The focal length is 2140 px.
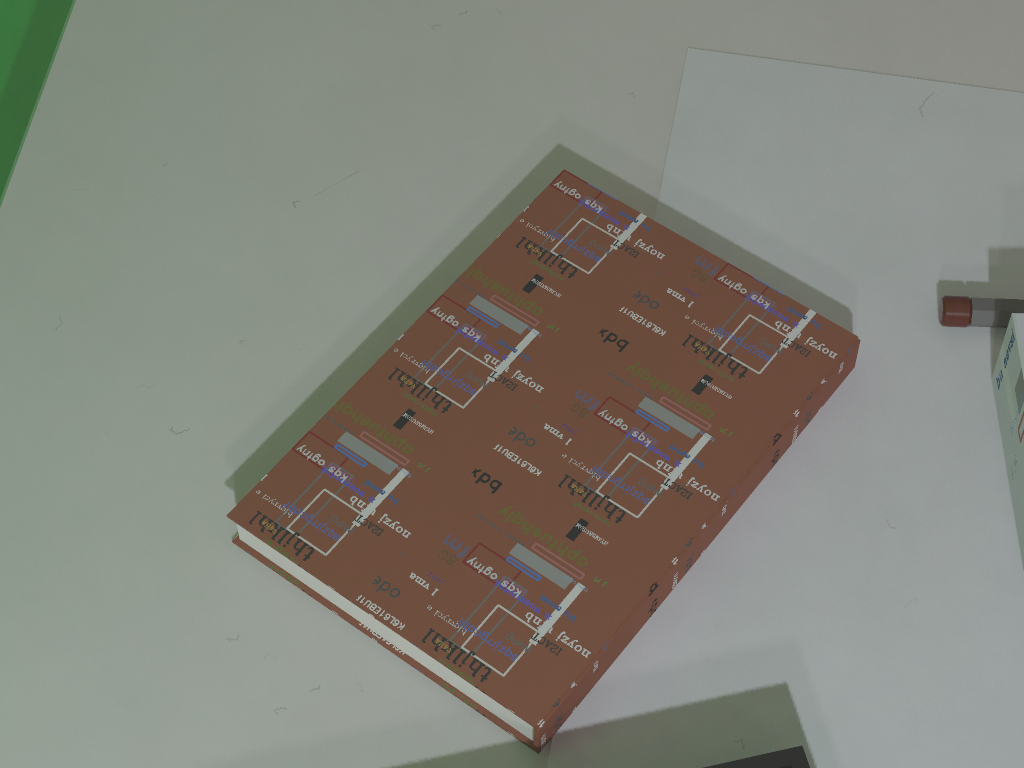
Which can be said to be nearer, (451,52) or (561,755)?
(561,755)

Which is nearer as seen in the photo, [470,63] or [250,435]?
[250,435]

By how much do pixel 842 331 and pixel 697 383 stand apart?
0.053 metres

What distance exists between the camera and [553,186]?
0.745 m

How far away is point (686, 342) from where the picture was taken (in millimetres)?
707

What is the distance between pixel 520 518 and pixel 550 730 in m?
0.069

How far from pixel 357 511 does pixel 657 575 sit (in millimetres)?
96

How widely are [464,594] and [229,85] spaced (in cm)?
24.4

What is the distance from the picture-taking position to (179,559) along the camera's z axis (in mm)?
680

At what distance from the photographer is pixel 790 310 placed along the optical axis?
71.4cm

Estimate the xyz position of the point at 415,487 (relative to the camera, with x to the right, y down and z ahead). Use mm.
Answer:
(-30, 33, 675)

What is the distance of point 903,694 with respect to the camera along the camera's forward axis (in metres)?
0.651

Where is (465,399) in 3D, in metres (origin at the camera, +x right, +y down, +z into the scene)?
(-0.015, 0.005, 0.694)

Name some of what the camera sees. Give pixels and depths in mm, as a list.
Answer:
- book (545,454): 682 mm

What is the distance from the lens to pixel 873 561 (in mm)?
678

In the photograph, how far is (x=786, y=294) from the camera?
0.739m

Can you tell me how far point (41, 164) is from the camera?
77.5cm

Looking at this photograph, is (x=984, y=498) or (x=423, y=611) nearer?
(x=423, y=611)
